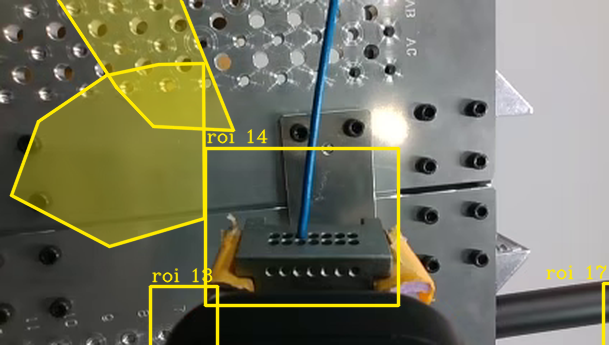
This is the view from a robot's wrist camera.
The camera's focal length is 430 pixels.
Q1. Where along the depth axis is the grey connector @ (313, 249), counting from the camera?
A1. approx. 115 mm

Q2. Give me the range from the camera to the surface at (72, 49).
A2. approx. 218 mm

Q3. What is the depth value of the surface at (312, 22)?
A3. approx. 229 mm

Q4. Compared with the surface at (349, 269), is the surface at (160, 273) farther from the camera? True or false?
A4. true

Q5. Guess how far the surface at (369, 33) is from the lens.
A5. approx. 234 mm

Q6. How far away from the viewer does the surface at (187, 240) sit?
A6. approx. 241 mm

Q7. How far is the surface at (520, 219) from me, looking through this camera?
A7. approx. 303 mm

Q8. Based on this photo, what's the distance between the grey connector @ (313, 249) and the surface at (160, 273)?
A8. approx. 156 mm

